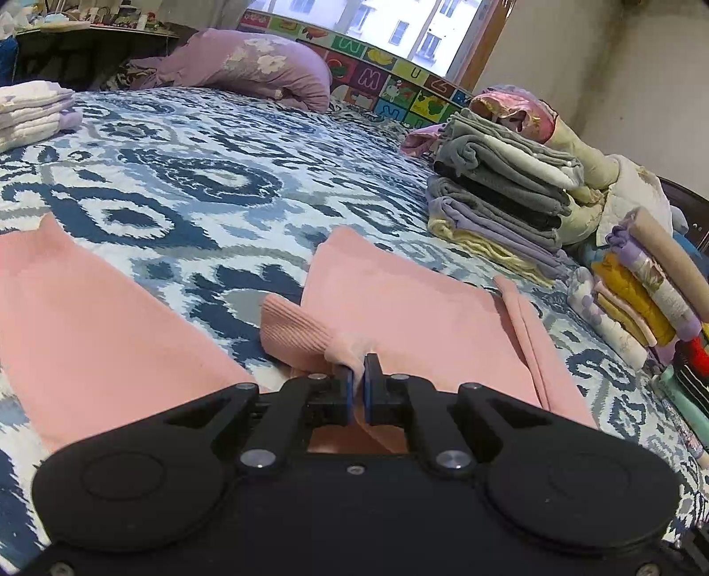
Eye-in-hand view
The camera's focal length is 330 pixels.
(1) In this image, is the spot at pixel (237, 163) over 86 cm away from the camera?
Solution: no
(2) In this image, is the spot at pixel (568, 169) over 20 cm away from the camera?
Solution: yes
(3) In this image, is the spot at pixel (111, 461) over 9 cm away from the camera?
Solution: no
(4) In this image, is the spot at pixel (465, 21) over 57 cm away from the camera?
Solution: yes
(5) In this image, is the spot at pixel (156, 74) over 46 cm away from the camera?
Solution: yes
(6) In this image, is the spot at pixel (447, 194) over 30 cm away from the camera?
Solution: yes
